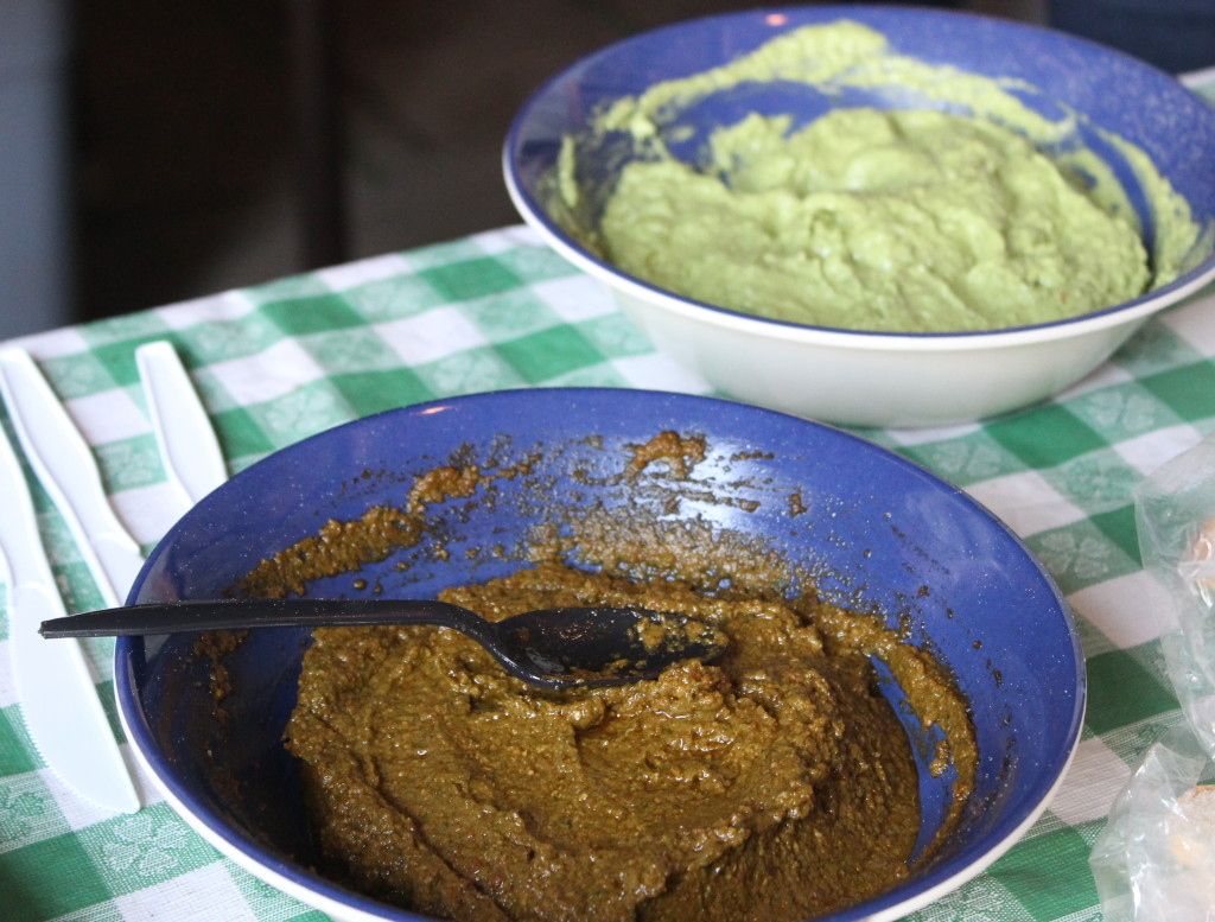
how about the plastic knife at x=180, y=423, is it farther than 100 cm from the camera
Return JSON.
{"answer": false}

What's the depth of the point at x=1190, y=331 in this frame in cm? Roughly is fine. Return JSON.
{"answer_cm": 62}

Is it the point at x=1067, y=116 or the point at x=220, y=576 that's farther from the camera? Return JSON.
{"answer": "point at x=1067, y=116"}

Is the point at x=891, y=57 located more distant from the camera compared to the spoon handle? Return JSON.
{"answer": true}

